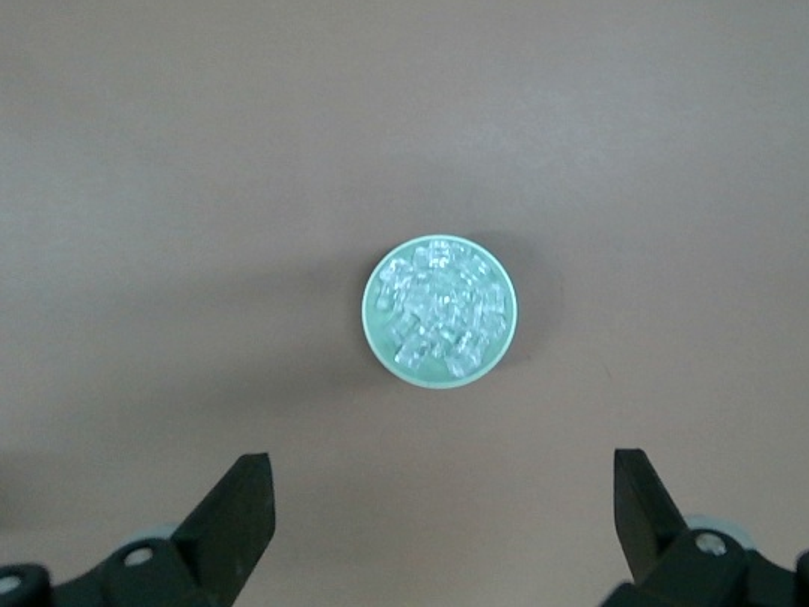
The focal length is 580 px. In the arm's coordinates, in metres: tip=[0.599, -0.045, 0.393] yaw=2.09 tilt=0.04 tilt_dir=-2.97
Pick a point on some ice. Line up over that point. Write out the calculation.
Ice: at (441, 310)
Where the gripper would land: (460, 286)
Offset right in the picture ≈ -0.017 m
Offset up in the picture ≈ -0.021 m
Picture right, in the arm's axes = (cos(yaw), sin(yaw)) = (cos(2.09), sin(2.09)) = (-0.496, 0.868)
Picture up, in the arm's axes = (-sin(yaw), cos(yaw)) = (-0.868, -0.496)
Move = offset right · picture right + offset up · picture up = -0.017 · (-0.496, 0.868) + (-0.021) · (-0.868, -0.496) = (0.027, -0.004) m
Target = tip + move = (0.599, -0.045) + (0.027, -0.004) = (0.626, -0.049) m
Length of the move = √(0.027² + (-0.004)²) = 0.027 m
Lined up before the move (within 0.02 m)? 0.027 ≥ 0.02, so no
